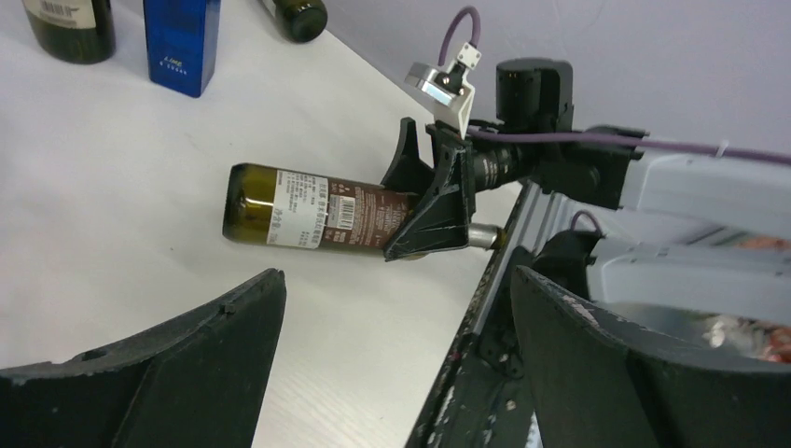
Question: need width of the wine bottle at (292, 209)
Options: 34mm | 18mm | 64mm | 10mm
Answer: 64mm

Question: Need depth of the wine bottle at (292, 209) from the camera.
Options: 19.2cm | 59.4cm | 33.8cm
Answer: 33.8cm

